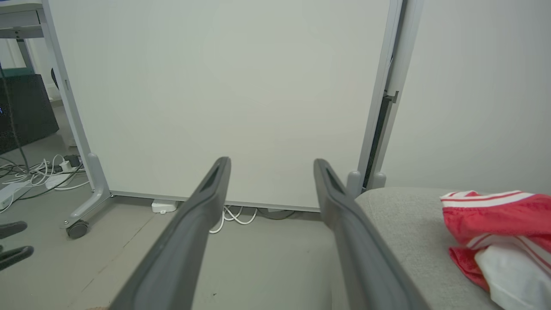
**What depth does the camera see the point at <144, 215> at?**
82.9 cm

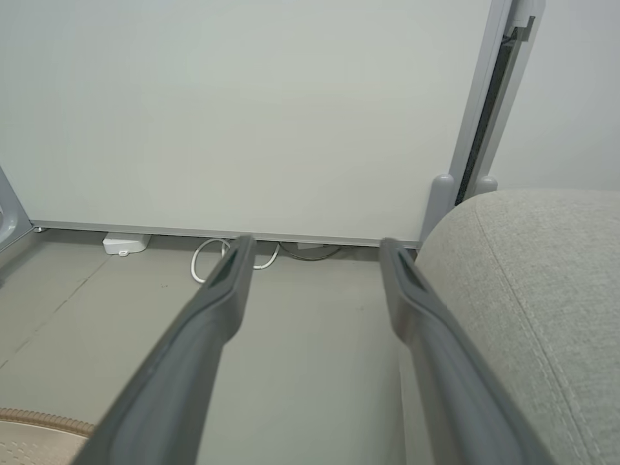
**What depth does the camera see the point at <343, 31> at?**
47.3 cm

